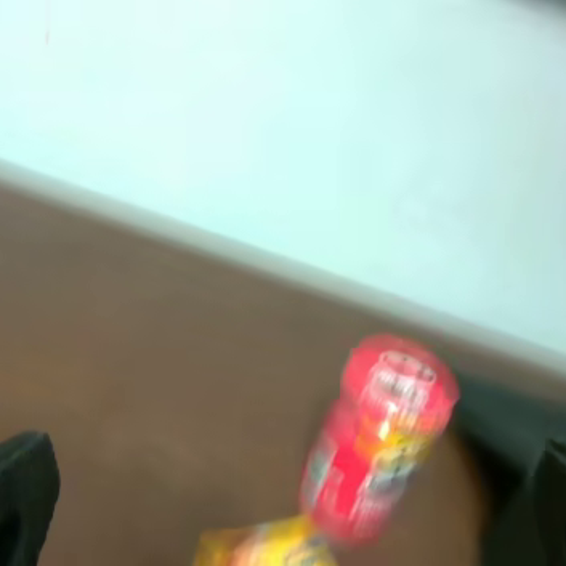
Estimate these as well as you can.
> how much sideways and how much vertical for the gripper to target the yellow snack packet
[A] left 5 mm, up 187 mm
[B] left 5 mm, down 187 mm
B
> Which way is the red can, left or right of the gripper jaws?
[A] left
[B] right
B
